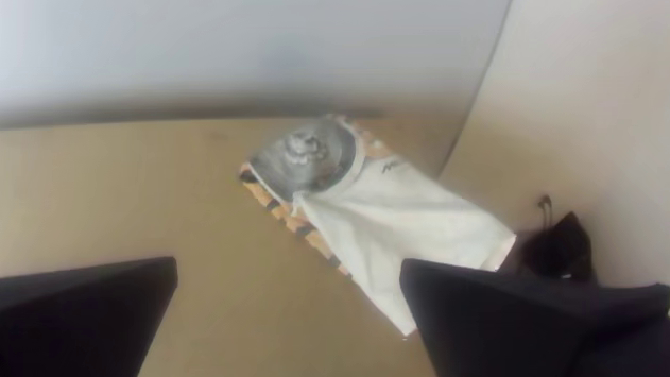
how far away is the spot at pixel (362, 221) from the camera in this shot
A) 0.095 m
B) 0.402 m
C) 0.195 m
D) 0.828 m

B)

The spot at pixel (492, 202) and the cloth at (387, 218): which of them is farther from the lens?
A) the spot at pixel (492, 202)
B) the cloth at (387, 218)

A)

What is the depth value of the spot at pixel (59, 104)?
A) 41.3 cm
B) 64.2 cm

B)

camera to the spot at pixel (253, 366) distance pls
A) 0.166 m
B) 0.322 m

B)

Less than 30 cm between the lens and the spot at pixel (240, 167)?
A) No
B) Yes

A)

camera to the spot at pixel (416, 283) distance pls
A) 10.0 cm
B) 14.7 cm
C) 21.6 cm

A)

